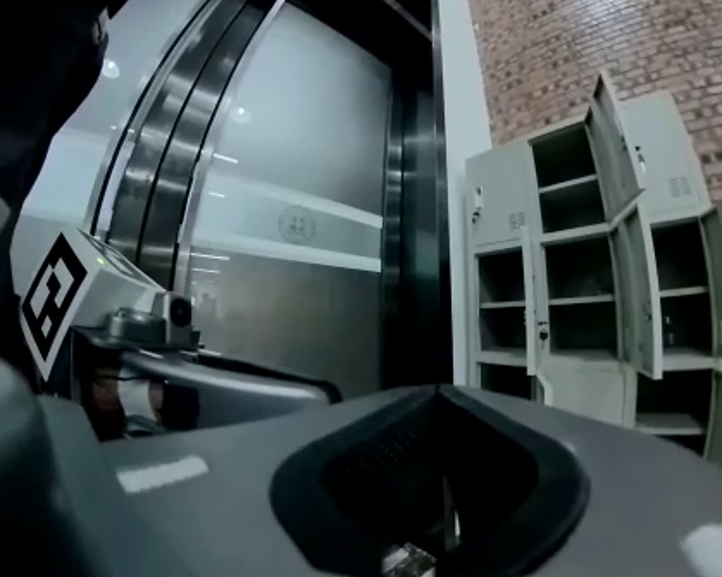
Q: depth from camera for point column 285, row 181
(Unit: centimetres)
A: It's 89.8 centimeters away.
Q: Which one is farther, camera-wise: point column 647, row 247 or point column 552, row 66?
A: It's point column 552, row 66.
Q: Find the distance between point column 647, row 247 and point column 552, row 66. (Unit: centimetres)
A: Straight line: 157.9 centimeters.
